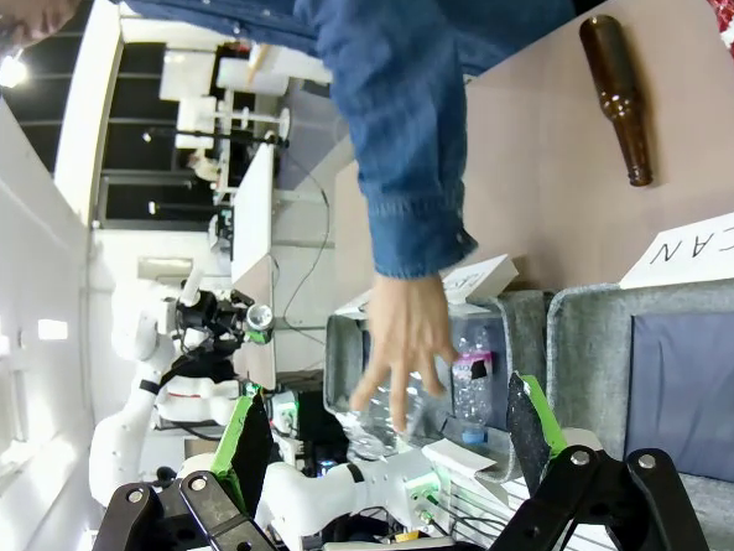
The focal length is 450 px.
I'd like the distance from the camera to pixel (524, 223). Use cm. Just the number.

58

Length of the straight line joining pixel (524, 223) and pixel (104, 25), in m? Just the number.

5.19

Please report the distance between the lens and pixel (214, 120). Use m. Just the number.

3.90

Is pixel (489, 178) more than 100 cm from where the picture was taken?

no

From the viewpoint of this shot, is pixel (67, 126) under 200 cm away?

no

